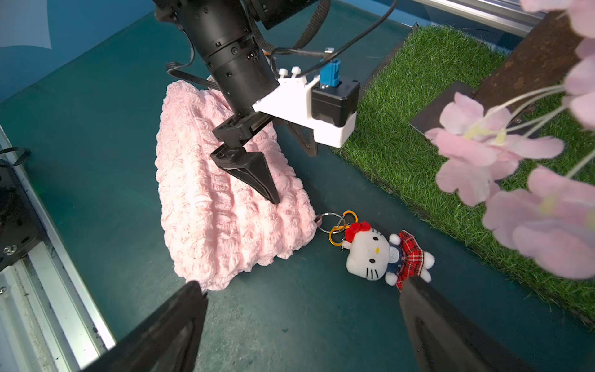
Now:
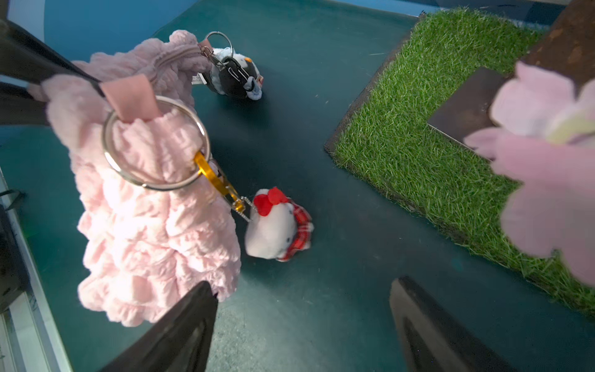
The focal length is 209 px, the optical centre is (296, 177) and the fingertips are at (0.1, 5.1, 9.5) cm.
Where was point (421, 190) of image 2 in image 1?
[399, 177]
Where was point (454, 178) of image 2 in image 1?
[425, 169]
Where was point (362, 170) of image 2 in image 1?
[353, 158]
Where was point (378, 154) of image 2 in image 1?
[367, 145]
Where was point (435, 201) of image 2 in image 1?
[409, 187]
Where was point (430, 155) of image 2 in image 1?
[409, 149]
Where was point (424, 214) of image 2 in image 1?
[399, 196]
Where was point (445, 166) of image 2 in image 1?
[420, 160]
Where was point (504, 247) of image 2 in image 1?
[455, 224]
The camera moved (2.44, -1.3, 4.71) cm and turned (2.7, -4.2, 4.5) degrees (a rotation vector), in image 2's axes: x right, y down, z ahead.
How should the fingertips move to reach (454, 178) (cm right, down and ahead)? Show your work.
Same point in image 1: (425, 169)
Lens distortion: small, but non-square pixels can throw off triangulation
Estimated depth ≈ 24.7 cm
Right of the camera = (x - centre x) · depth / focal length = (454 - 296) · 24.7 / 209 = 18.7 cm
Down from the camera = (y - centre y) · depth / focal length = (178 - 177) · 24.7 / 209 = 0.1 cm
Offset = (right, down, depth) - fingertips = (18.7, 0.1, 24.7) - (0.1, 5.1, 9.5) = (18.6, -5.0, 15.2) cm
Would closing now pinch that exact spot? no
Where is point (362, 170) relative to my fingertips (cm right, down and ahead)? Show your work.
Same point in image 1: (353, 158)
Lens distortion: small
Without the rotation = (353, 158) rotated by (-2.7, 4.2, -4.5) degrees = (368, 162)
Parallax in y = 162 - 170 = -8 px, too small to triangulate
Estimated depth ≈ 27.7 cm
Right of the camera = (x - centre x) · depth / focal length = (362 - 296) · 27.7 / 209 = 8.7 cm
Down from the camera = (y - centre y) · depth / focal length = (170 - 177) · 27.7 / 209 = -0.9 cm
Offset = (right, down, depth) - fingertips = (8.7, -0.9, 27.7) - (0.1, 5.1, 9.5) = (8.6, -6.0, 18.2) cm
Would closing now pinch that exact spot? no
